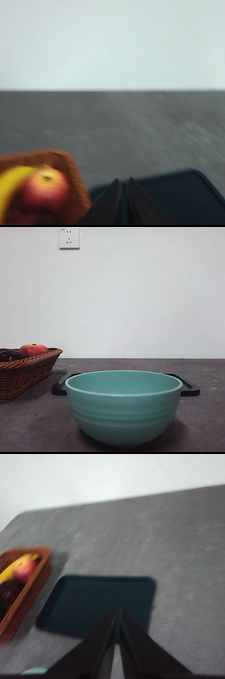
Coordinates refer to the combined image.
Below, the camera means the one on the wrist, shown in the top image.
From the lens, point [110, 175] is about twenty-one inches away.
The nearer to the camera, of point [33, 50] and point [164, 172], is point [164, 172].
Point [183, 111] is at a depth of thirty-three inches.
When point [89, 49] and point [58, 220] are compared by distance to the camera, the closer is point [58, 220].
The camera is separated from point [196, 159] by twenty-five inches.
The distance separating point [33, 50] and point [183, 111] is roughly nineteen inches.
